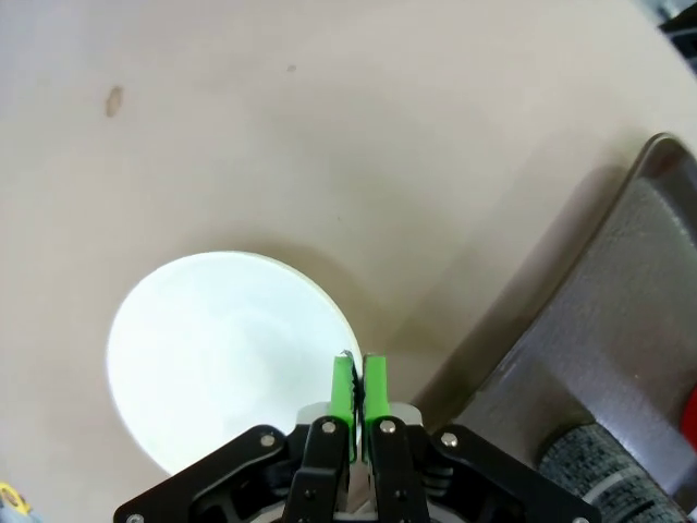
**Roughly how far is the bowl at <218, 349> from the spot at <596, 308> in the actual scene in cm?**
19.6

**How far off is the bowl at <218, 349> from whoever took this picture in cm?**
17.4

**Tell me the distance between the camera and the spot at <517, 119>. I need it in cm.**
17.2

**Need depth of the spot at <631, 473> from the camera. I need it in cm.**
13.7

